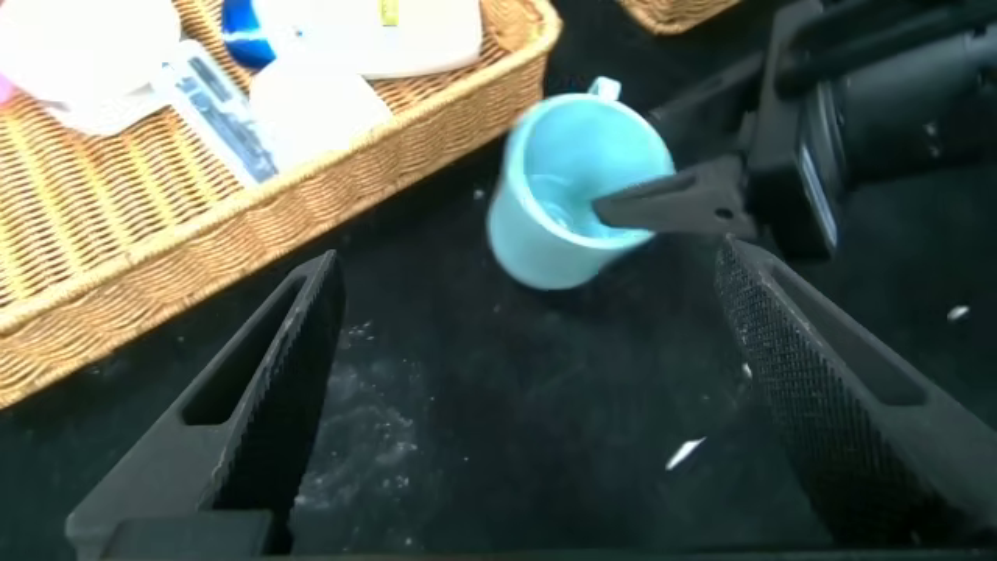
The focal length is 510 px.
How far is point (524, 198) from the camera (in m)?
0.225
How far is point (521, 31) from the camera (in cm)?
33.0
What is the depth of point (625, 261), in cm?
32.3
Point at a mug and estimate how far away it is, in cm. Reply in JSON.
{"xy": [586, 148], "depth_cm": 26.8}
